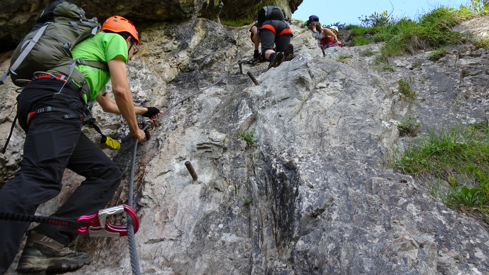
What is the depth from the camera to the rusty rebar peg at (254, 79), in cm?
459.0
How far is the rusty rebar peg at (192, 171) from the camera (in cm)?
299.0
